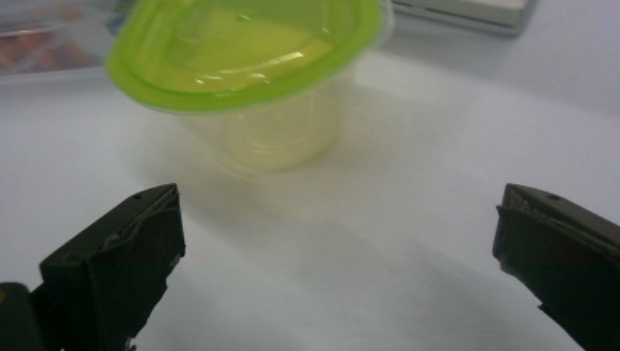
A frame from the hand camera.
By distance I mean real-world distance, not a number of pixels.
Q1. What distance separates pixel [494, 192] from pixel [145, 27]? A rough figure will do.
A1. around 16 cm

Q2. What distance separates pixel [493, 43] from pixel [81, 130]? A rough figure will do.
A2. around 25 cm

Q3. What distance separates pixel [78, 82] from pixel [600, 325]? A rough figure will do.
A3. around 29 cm

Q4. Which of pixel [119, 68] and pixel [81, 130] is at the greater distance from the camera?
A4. pixel [81, 130]

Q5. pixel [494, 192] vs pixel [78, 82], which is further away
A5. pixel [78, 82]

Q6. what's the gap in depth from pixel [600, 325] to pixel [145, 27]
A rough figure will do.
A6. around 7 cm

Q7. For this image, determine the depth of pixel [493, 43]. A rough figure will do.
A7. around 18 cm

